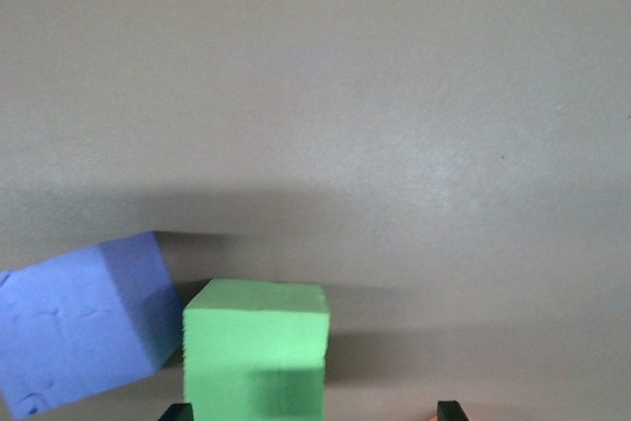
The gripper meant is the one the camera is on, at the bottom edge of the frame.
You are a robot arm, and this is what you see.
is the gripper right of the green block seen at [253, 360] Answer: yep
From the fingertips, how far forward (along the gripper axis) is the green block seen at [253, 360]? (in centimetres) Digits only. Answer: 1.0
